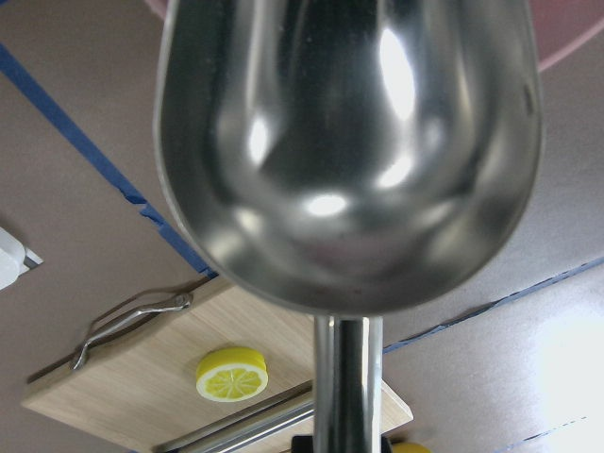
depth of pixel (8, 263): 27.1 centimeters.
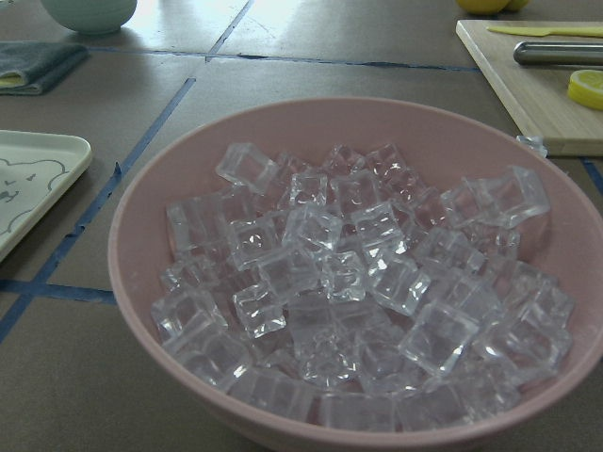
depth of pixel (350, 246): 22.9 centimeters.
